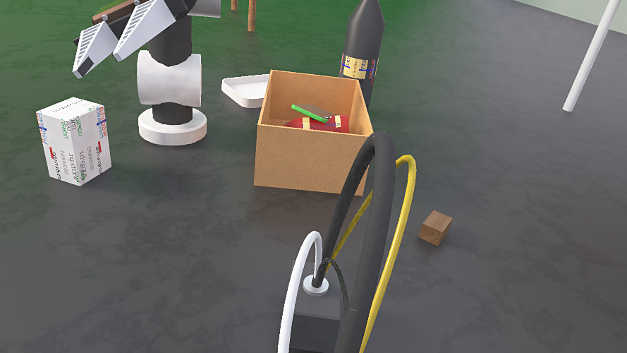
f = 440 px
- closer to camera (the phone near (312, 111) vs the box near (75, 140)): the box
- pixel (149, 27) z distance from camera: 36.3 cm
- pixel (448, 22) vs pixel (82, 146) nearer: pixel (82, 146)
